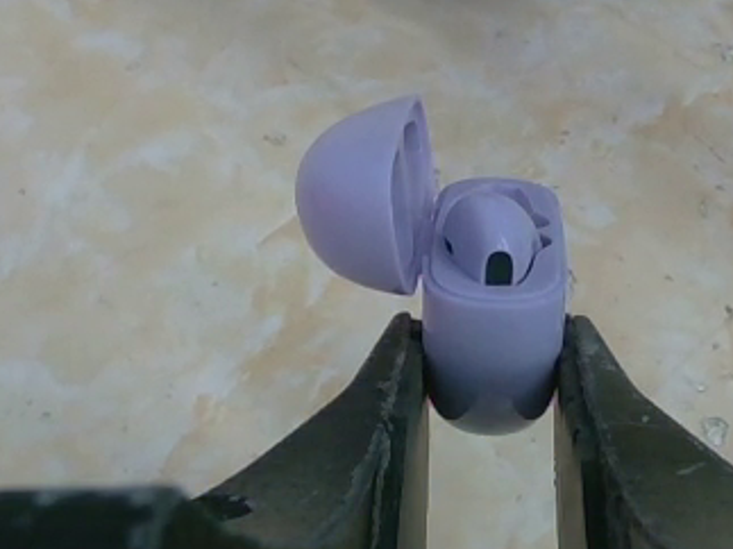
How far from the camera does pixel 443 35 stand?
34.8cm

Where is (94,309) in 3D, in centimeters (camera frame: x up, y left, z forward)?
(-1.0, 8.0, 28.0)

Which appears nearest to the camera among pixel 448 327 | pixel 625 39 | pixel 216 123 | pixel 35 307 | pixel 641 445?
pixel 641 445

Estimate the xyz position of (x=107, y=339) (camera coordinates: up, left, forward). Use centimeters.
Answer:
(-1.9, 7.5, 27.5)

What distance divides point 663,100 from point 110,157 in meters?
0.20

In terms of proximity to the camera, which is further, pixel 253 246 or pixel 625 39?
pixel 625 39

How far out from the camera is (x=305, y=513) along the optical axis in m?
0.07

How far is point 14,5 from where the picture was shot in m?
0.35

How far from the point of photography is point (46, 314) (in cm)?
27.9

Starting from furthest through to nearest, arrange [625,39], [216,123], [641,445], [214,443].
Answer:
[625,39]
[216,123]
[214,443]
[641,445]

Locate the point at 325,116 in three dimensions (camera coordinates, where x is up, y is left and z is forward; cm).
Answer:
(5.7, 1.4, 32.3)

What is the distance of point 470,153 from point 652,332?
91 mm

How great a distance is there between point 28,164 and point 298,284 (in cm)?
10.1

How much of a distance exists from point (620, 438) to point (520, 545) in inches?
6.36

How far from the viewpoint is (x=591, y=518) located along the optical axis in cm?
9.0

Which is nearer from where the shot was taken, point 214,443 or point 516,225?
point 516,225

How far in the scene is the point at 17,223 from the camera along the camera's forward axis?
11.65 inches

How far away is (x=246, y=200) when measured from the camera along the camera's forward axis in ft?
0.99

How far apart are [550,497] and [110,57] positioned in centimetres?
22.1

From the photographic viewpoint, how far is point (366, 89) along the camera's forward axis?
33.2cm

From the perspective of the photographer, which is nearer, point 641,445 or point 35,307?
point 641,445

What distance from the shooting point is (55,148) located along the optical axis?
12.33 inches

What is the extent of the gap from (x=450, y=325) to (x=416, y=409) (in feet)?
0.04
